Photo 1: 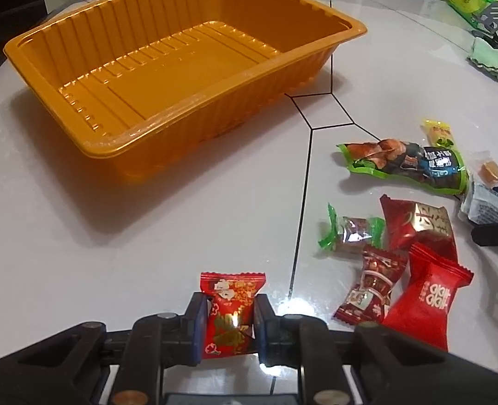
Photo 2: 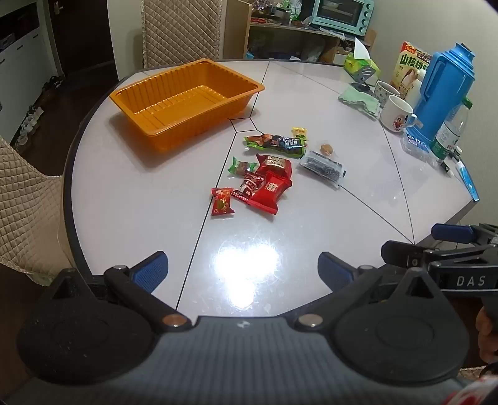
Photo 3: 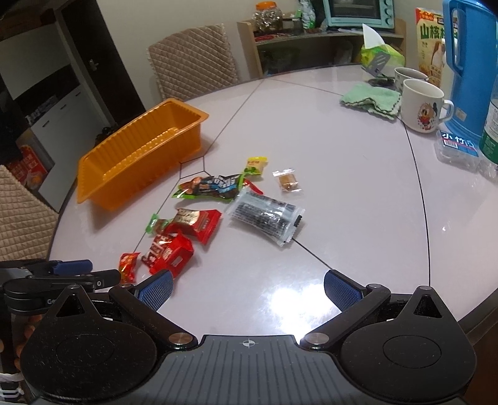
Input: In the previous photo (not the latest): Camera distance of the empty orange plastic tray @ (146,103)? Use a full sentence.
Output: In camera coordinates, the empty orange plastic tray @ (146,103) has a depth of 473 mm.
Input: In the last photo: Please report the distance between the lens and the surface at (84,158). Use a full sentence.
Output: Looking through the camera, the surface at (84,158) is about 432 mm away.
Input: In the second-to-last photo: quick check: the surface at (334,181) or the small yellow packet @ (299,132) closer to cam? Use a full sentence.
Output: The nearer to the camera, of the surface at (334,181) and the small yellow packet @ (299,132), is the surface at (334,181).
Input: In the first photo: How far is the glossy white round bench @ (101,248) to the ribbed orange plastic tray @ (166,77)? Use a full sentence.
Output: The estimated distance from the ribbed orange plastic tray @ (166,77) to the glossy white round bench @ (101,248) is 179 mm.
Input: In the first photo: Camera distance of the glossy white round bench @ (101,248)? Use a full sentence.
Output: The image puts the glossy white round bench @ (101,248) at a depth of 205 mm.
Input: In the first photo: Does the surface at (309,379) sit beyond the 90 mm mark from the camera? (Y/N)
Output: N
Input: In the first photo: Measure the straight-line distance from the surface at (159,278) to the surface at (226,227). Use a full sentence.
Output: A straight line from the surface at (159,278) to the surface at (226,227) would be 54 mm long.
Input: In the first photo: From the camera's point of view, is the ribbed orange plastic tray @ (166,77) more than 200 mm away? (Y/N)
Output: Y
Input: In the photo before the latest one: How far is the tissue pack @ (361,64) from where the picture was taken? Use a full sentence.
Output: The distance between the lens and the tissue pack @ (361,64) is 670 mm.
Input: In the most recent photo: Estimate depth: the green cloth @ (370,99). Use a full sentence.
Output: The green cloth @ (370,99) lies at roughly 372 mm from the camera.
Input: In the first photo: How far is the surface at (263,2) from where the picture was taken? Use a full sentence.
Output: From the lens, the surface at (263,2) is about 333 mm away.
